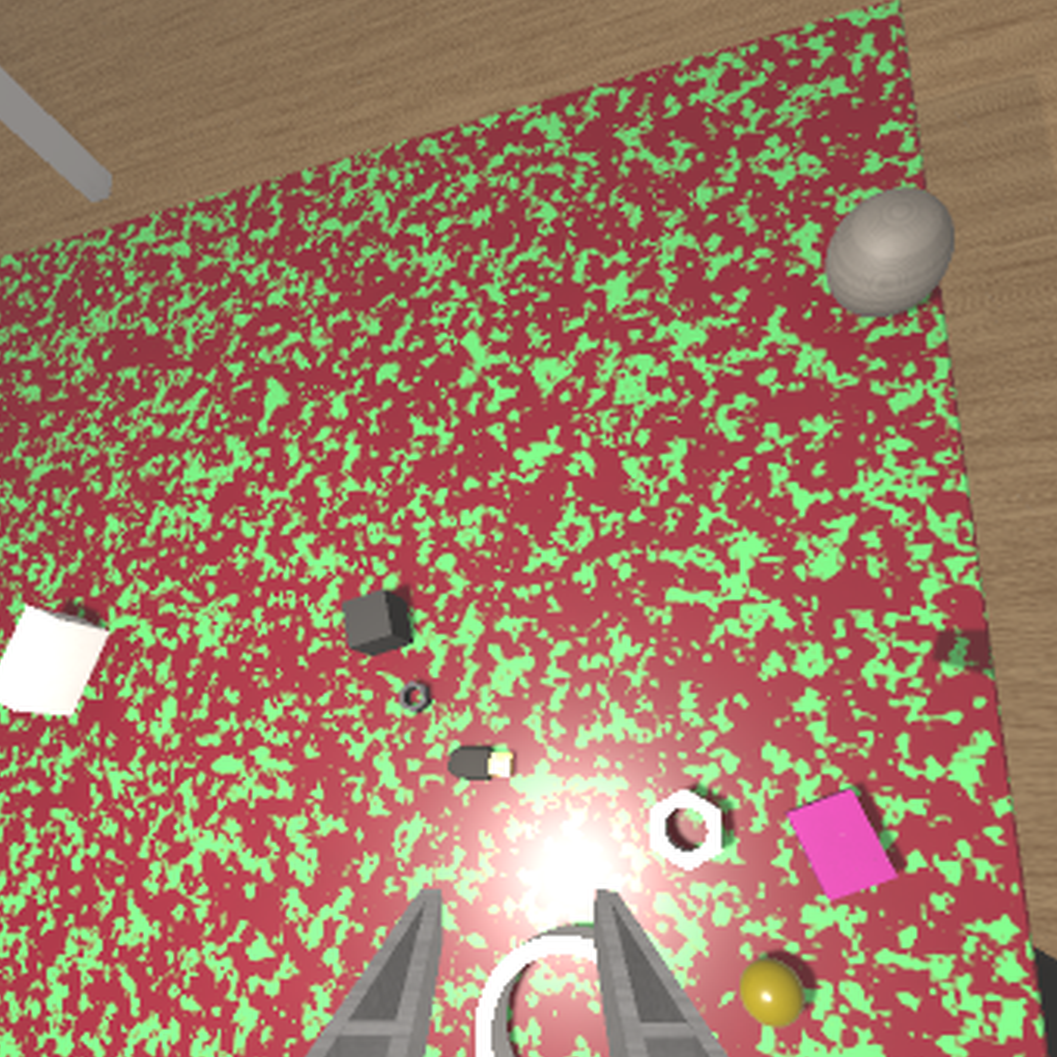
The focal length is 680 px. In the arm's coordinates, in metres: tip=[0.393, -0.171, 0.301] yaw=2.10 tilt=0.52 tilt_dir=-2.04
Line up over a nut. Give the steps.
Nut: at (666, 840)
Where the gripper would land: (674, 819)
Gap right in the image ≈ -0.003 m
Gap up in the image ≈ -0.010 m
Image right, in the arm's axes = (cos(yaw), sin(yaw)) = (cos(2.10), sin(2.10)) = (-0.505, 0.863)
Image up, in the arm's axes = (-sin(yaw), cos(yaw)) = (-0.863, -0.505)
Move = gap right × image right + gap up × image up = -0.003 × (-0.505, 0.863) + (-0.010) × (-0.863, -0.505) = (0.010, 0.002) m
New position = tip + move = (0.393, -0.171) + (0.010, 0.002) = (0.403, -0.169) m
Distance to move = √(0.010² + 0.002²) = 0.010 m
Lined up before the move (within 0.02 m)? 0.010 < 0.02, so yes
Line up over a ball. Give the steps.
Ball: at (772, 993)
Where the gripper would land: (674, 819)
Gap right in the image ≈ 0.039 m
Gap up in the image ≈ -0.069 m
Image right, in the arm's axes = (cos(yaw), sin(yaw)) = (cos(2.10), sin(2.10)) = (-0.505, 0.863)
Image up, in the arm's axes = (-sin(yaw), cos(yaw)) = (-0.863, -0.505)
Move = gap right × image right + gap up × image up = 0.039 × (-0.505, 0.863) + (-0.069) × (-0.863, -0.505) = (0.040, 0.069) m
New position = tip + move = (0.393, -0.171) + (0.040, 0.069) = (0.433, -0.102) m
Distance to move = √(0.040² + 0.069²) = 0.080 m
Lined up before the move (within 0.02 m)? 0.080 ≥ 0.02, so no
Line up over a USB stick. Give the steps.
USB stick: at (480, 763)
Where the gripper would land: (674, 819)
Gap right in the image ≈ -0.101 m
Gap up in the image ≈ 0.028 m
Image right, in the arm's axes = (cos(yaw), sin(yaw)) = (cos(2.10), sin(2.10)) = (-0.505, 0.863)
Image up, in the arm's axes = (-sin(yaw), cos(yaw)) = (-0.863, -0.505)
Move = gap right × image right + gap up × image up = -0.101 × (-0.505, 0.863) + 0.028 × (-0.863, -0.505) = (0.027, -0.101) m
New position = tip + move = (0.393, -0.171) + (0.027, -0.101) = (0.420, -0.272) m
Distance to move = √(0.027² + (-0.101)²) = 0.105 m
Lined up before the move (within 0.02 m)? 0.105 ≥ 0.02, so no
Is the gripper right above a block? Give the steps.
Block: at (840, 844)
Where the gripper would land: (674, 819)
Gap right in the image ≈ 0.072 m
Gap up in the image ≈ -0.009 m
Image right, in the arm's axes = (cos(yaw), sin(yaw)) = (cos(2.10), sin(2.10)) = (-0.505, 0.863)
Image up, in the arm's axes = (-sin(yaw), cos(yaw)) = (-0.863, -0.505)
Move = gap right × image right + gap up × image up = 0.072 × (-0.505, 0.863) + (-0.009) × (-0.863, -0.505) = (-0.029, 0.067) m
New position = tip + move = (0.393, -0.171) + (-0.029, 0.067) = (0.364, -0.104) m
Distance to move = √((-0.029)² + 0.067²) = 0.073 m
Lined up (within 0.02 m)? 0.073 ≥ 0.02, so no
